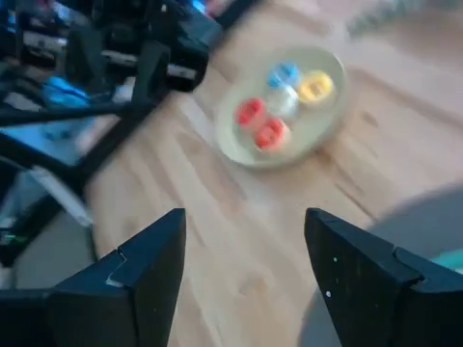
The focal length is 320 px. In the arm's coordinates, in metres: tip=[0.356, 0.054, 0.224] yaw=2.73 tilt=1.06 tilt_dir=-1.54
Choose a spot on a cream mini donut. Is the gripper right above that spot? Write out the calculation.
Cream mini donut: pixel (282, 99)
Spot straight below the gripper: (399, 306)
Error right in the picture ≈ -0.071 m
Error up in the picture ≈ 0.260 m
Picture right, in the arm's axes = (cos(yaw), sin(yaw)) = (cos(2.73), sin(2.73)) = (-0.916, 0.400)
Picture up, in the arm's axes = (-sin(yaw), cos(yaw)) = (-0.400, -0.916)
Move = error right * picture right + error up * picture up = -0.071 * (-0.916, 0.400) + 0.260 * (-0.400, -0.916) = (-0.039, -0.267) m
Goal = tip + move = (0.356, 0.054) + (-0.039, -0.267) = (0.317, -0.213) m
Distance to move = sqrt((-0.039)^2 + (-0.267)^2) = 0.270 m
Lined up (within 0.02 m)? 0.270 >= 0.02, so no
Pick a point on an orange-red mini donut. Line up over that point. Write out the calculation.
Orange-red mini donut: pixel (272, 136)
Spot straight below the gripper: (399, 306)
Error right in the picture ≈ -0.091 m
Error up in the picture ≈ 0.208 m
Picture right, in the arm's axes = (cos(yaw), sin(yaw)) = (cos(2.73), sin(2.73)) = (-0.916, 0.400)
Picture up, in the arm's axes = (-sin(yaw), cos(yaw)) = (-0.400, -0.916)
Move = error right * picture right + error up * picture up = -0.091 * (-0.916, 0.400) + 0.208 * (-0.400, -0.916) = (0.000, -0.227) m
Goal = tip + move = (0.356, 0.054) + (0.000, -0.227) = (0.356, -0.173) m
Distance to move = sqrt(0.000^2 + (-0.227)^2) = 0.227 m
Lined up before moving (within 0.02 m)? 0.227 >= 0.02, so no
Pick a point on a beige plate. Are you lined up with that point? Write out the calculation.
Beige plate: pixel (325, 123)
Spot straight below the gripper: (399, 306)
Error right in the picture ≈ -0.028 m
Error up in the picture ≈ 0.211 m
Picture right, in the arm's axes = (cos(yaw), sin(yaw)) = (cos(2.73), sin(2.73)) = (-0.916, 0.400)
Picture up, in the arm's axes = (-sin(yaw), cos(yaw)) = (-0.400, -0.916)
Move = error right * picture right + error up * picture up = -0.028 * (-0.916, 0.400) + 0.211 * (-0.400, -0.916) = (-0.059, -0.204) m
Goal = tip + move = (0.356, 0.054) + (-0.059, -0.204) = (0.297, -0.150) m
Distance to move = sqrt((-0.059)^2 + (-0.204)^2) = 0.212 m
Lined up (within 0.02 m)? 0.212 >= 0.02, so no
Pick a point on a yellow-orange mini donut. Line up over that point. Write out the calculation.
Yellow-orange mini donut: pixel (315, 88)
Spot straight below the gripper: (399, 306)
Error right in the picture ≈ -0.026 m
Error up in the picture ≈ 0.259 m
Picture right, in the arm's axes = (cos(yaw), sin(yaw)) = (cos(2.73), sin(2.73)) = (-0.916, 0.400)
Picture up, in the arm's axes = (-sin(yaw), cos(yaw)) = (-0.400, -0.916)
Move = error right * picture right + error up * picture up = -0.026 * (-0.916, 0.400) + 0.259 * (-0.400, -0.916) = (-0.080, -0.248) m
Goal = tip + move = (0.356, 0.054) + (-0.080, -0.248) = (0.276, -0.194) m
Distance to move = sqrt((-0.080)^2 + (-0.248)^2) = 0.261 m
Lined up before moving (within 0.02 m)? 0.261 >= 0.02, so no
